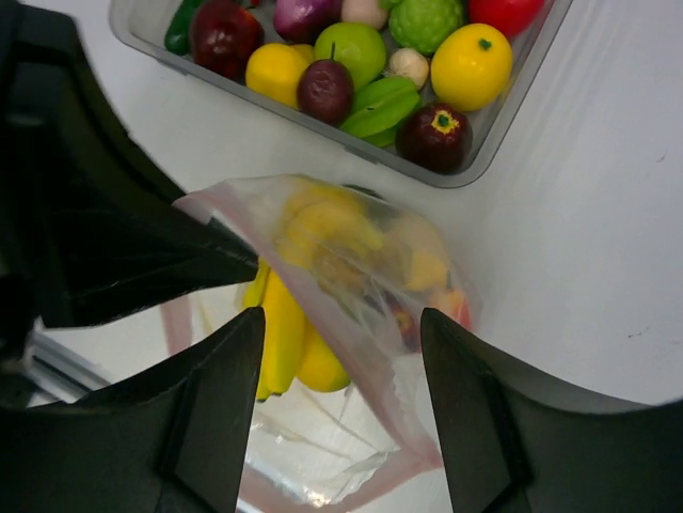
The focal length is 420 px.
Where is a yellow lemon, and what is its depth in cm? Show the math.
Pixel: (470, 63)
Edge pixels: (445, 40), (499, 95)
Apparent span = √((499 - 445)² + (95 - 40)²) = 77 px
True span ≈ 7.7 cm
Depth = focal length · true span / apparent span = 420 · 7.7 / 77 = 42.0 cm
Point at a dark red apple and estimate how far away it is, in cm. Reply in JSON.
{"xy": [435, 130], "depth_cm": 38.2}
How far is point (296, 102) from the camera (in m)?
0.421
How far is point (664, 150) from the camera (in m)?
0.442
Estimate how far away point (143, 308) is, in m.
0.175
